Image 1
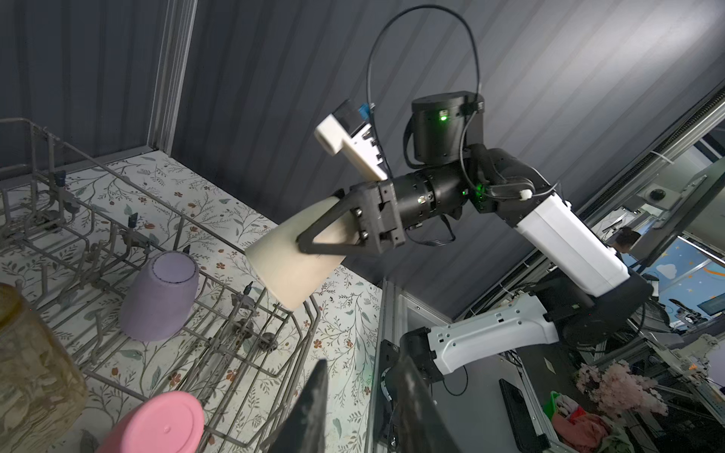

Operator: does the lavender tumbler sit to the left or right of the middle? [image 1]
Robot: left
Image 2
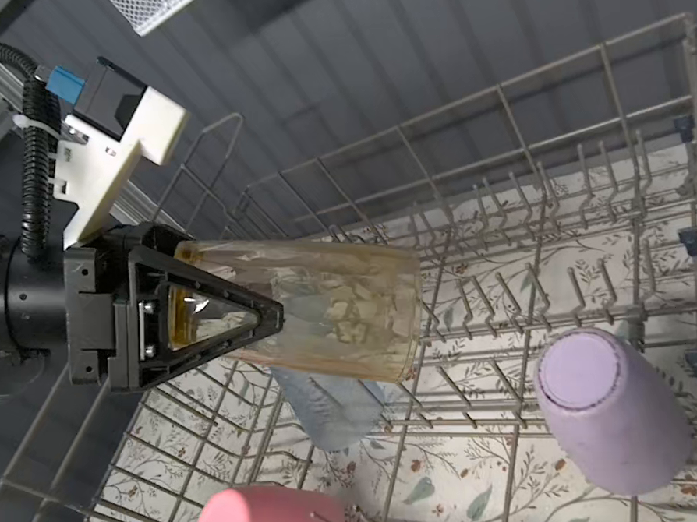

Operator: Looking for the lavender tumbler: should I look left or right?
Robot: right
